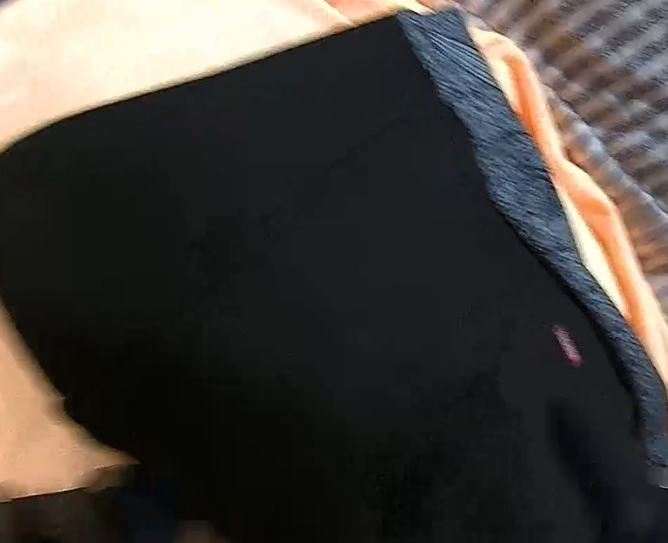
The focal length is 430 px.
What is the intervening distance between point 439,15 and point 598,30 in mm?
82

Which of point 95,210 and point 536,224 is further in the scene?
point 536,224

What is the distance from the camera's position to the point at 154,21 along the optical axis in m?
0.122

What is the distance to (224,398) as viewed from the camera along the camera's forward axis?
93 millimetres

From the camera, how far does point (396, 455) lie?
0.108 meters

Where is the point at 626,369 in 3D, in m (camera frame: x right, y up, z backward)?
(0.143, -0.050, -0.175)

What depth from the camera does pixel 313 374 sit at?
0.335 feet

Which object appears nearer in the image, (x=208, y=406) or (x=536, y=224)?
(x=208, y=406)

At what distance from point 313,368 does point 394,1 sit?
173 millimetres

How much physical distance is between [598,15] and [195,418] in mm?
220

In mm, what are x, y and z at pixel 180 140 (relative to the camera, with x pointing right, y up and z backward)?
(-39, 32, -99)

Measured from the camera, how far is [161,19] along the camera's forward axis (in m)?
0.124

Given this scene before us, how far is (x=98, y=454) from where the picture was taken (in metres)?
0.092

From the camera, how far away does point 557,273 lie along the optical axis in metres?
0.161

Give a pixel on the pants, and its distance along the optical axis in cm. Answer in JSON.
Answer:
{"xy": [316, 317], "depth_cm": 10.6}

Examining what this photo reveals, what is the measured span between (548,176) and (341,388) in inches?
4.94

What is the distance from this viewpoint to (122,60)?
114mm

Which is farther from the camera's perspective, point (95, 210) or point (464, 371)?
point (464, 371)
